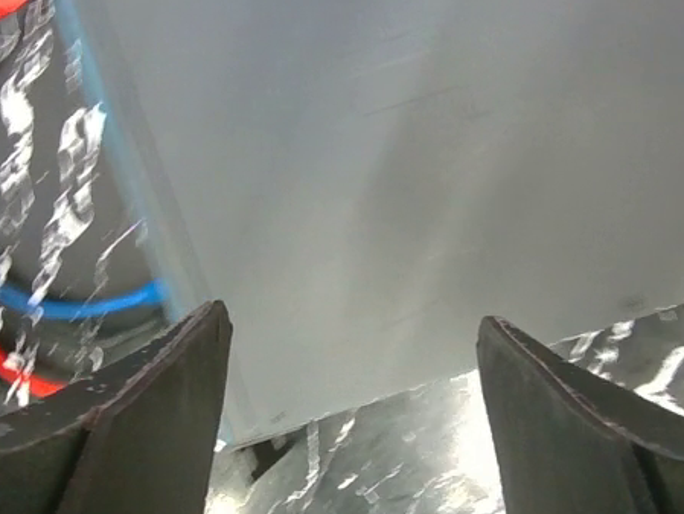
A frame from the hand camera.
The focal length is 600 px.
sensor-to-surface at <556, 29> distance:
20.9 cm
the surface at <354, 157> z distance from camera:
24.2 cm
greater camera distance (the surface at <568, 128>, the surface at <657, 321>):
the surface at <657, 321>
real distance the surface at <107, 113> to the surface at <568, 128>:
20.9 cm
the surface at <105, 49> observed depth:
28.3 cm
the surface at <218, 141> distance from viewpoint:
26.5 cm
